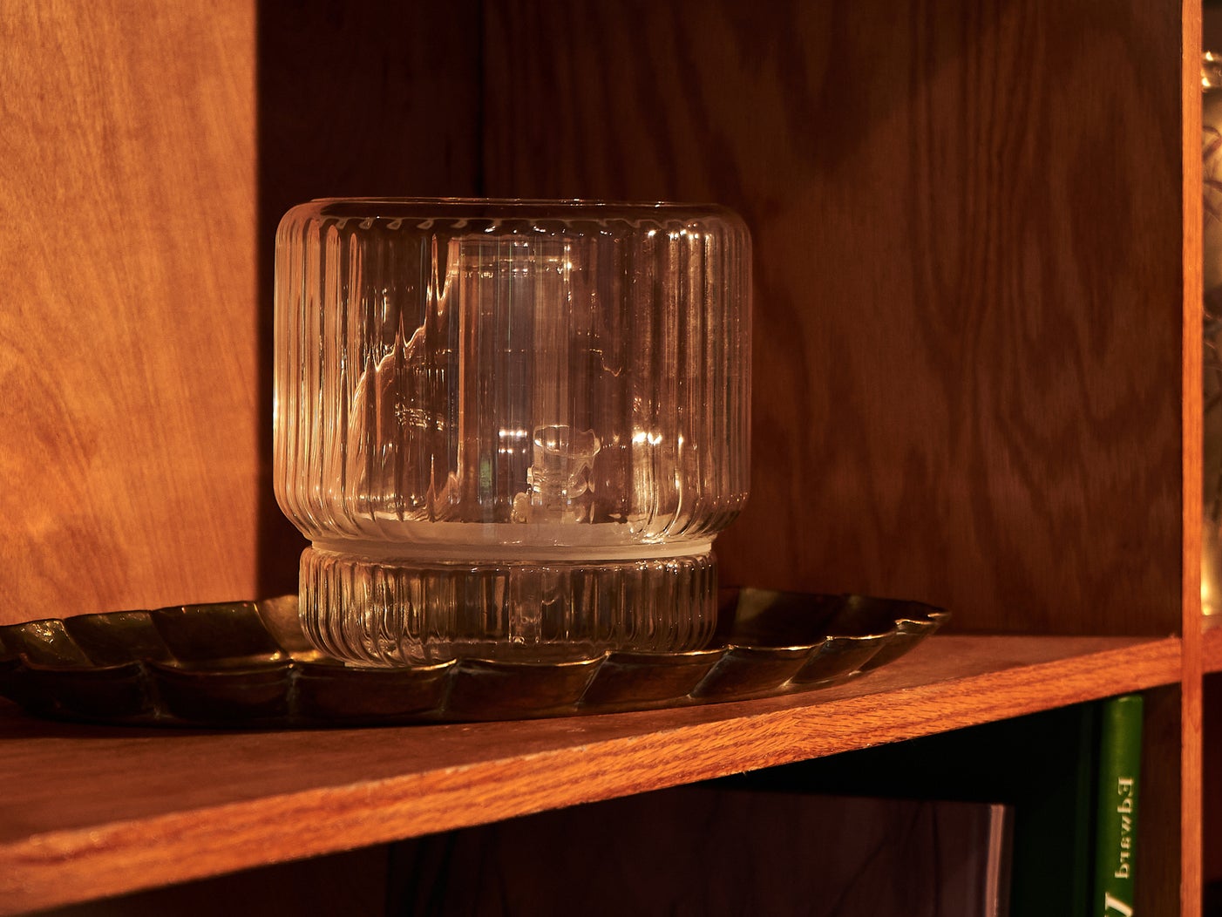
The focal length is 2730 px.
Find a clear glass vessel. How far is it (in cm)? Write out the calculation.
Location: (511, 422)
Opposite edges: (281, 502), (748, 338)
Span in the image = √((748 - 281)² + (502 - 338)²) = 495 px
Actual span ≈ 17.2 cm
Distance from the camera = focal length × actual span / span in the image = 2730 × 17.2 / 495 = 94.9 cm
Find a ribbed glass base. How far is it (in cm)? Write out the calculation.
Location: (502, 607)
Opposite edges: (303, 610), (715, 607)
Span in the image = √((715 - 303)² + (610 - 607)²) = 412 px
Actual span ≈ 14.0 cm
Distance from the camera = focal length × actual span / span in the image = 2730 × 14.0 / 412 = 92.8 cm
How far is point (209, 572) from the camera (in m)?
1.13
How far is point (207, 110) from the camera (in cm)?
112.7
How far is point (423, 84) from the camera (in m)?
1.24
